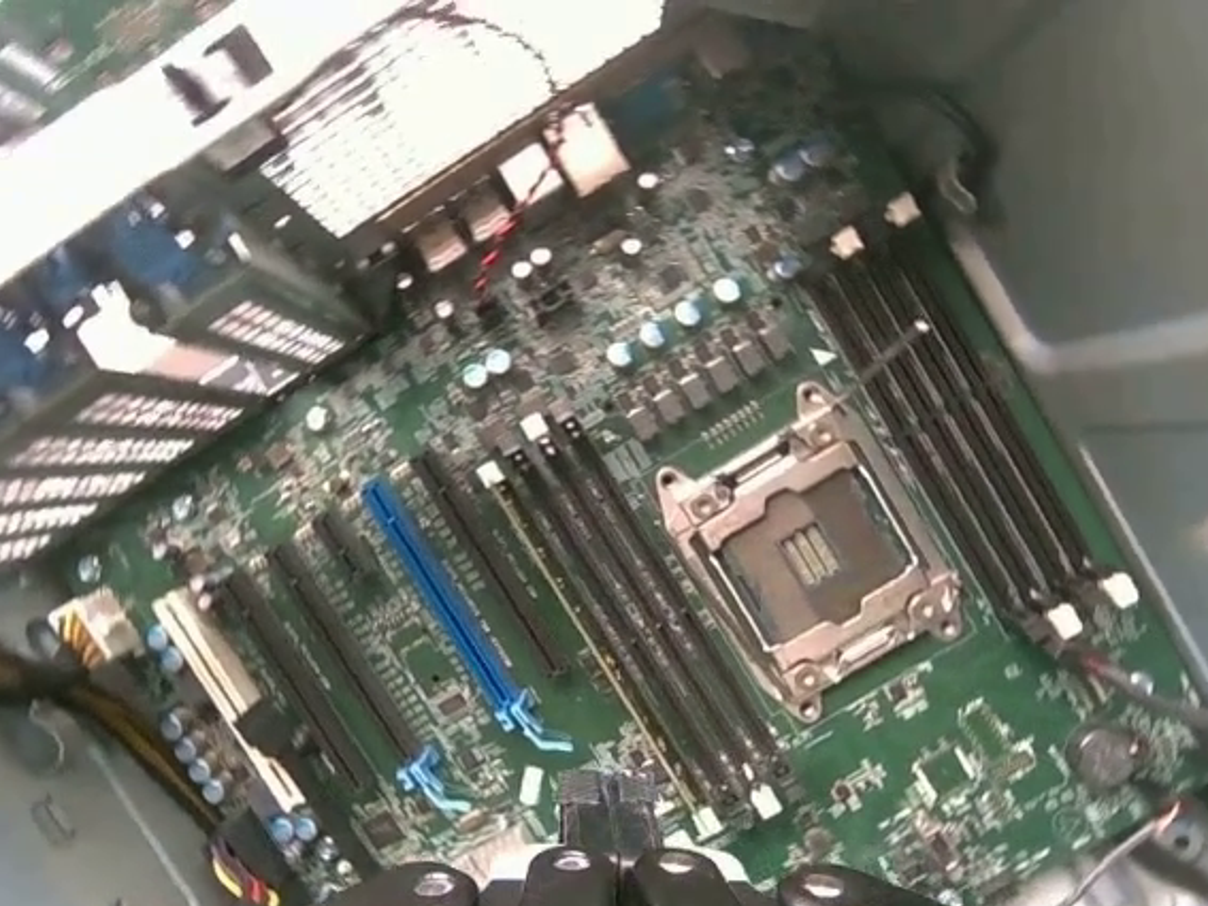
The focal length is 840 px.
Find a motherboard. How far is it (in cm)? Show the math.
Location: (689, 491)
Endpoints: (253, 807), (1015, 372)
Size in the image = sqrt((1015 - 253)^2 + (807 - 372)^2) = 877 px
Physical size: about 30.8 cm
Distance from the camera = focal length * physical size / size in the image = 840 * 30.8 / 877 = 29.5 cm
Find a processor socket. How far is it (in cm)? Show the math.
Location: (806, 542)
Endpoints: (751, 451), (875, 660)
Size in the image = sqrt((875 - 751)^2 + (660 - 451)^2) = 243 px
Physical size: about 8.3 cm
Distance from the camera = focal length * physical size / size in the image = 840 * 8.3 / 243 = 28.7 cm
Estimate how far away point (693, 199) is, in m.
0.28
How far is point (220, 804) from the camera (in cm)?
30.5
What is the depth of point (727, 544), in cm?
28.9
